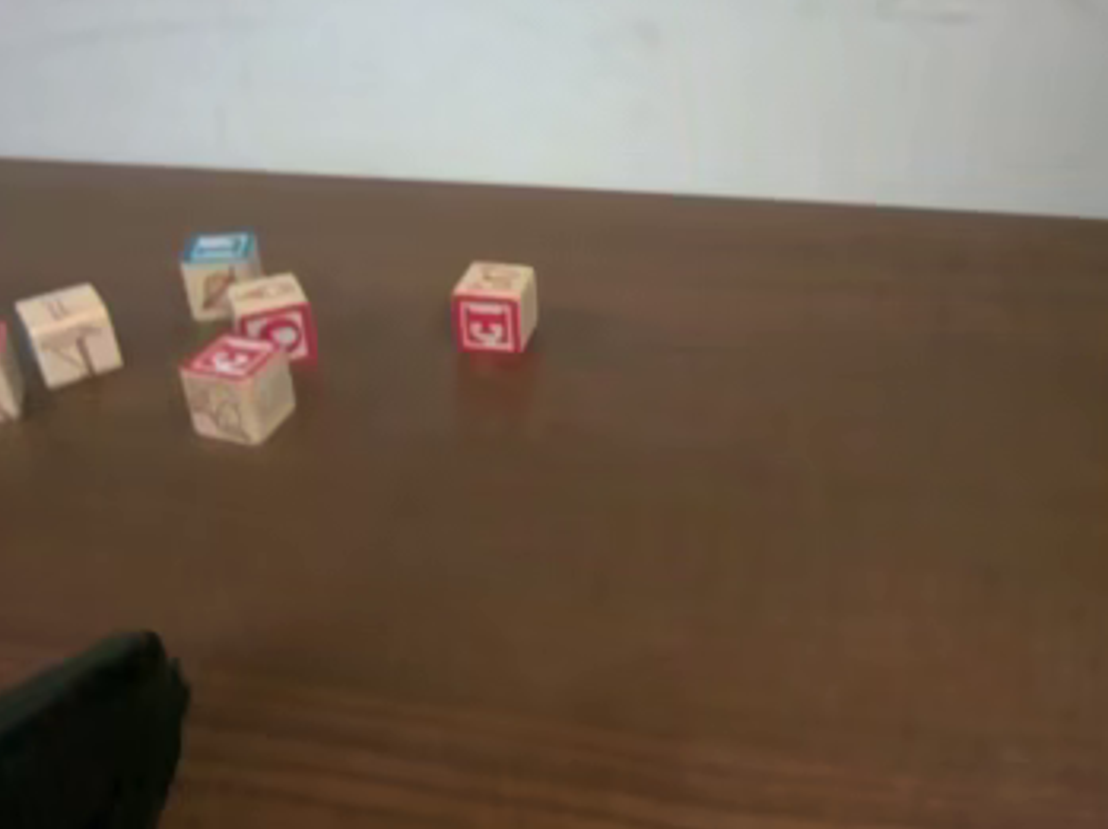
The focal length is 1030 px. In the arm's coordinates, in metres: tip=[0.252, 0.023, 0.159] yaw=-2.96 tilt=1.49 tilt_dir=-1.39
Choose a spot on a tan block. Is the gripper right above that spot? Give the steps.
Tan block: pixel (233, 376)
Spot straight below the gripper: below the image
Offset right in the image ≈ -0.168 m
Offset up in the image ≈ 0.274 m
Image right, in the arm's axes = (cos(yaw), sin(yaw)) = (cos(-2.96), sin(-2.96)) = (-0.984, -0.181)
Image up, in the arm's axes = (-sin(yaw), cos(yaw)) = (0.181, -0.984)
Move = offset right × image right + offset up × image up = -0.168 × (-0.984, -0.181) + 0.274 × (0.181, -0.984) = (0.215, -0.239) m
Goal = tip + move = (0.252, 0.023) + (0.215, -0.239) = (0.467, -0.216) m
Length of the move = √(0.215² + (-0.239)²) = 0.321 m
Lined up (within 0.02 m)? 0.321 ≥ 0.02, so no
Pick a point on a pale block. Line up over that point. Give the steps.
Pale block: pixel (71, 328)
Spot straight below the gripper: below the image
Offset right in the image ≈ -0.247 m
Offset up in the image ≈ 0.304 m
Image right, in the arm's axes = (cos(yaw), sin(yaw)) = (cos(-2.96), sin(-2.96)) = (-0.984, -0.181)
Image up, in the arm's axes = (-sin(yaw), cos(yaw)) = (0.181, -0.984)
Move = offset right × image right + offset up × image up = -0.247 × (-0.984, -0.181) + 0.304 × (0.181, -0.984) = (0.298, -0.254) m
Goal = tip + move = (0.252, 0.023) + (0.298, -0.254) = (0.550, -0.231) m
Length of the move = √(0.298² + (-0.254)²) = 0.392 m
Already lined up (within 0.02 m)? 0.392 ≥ 0.02, so no
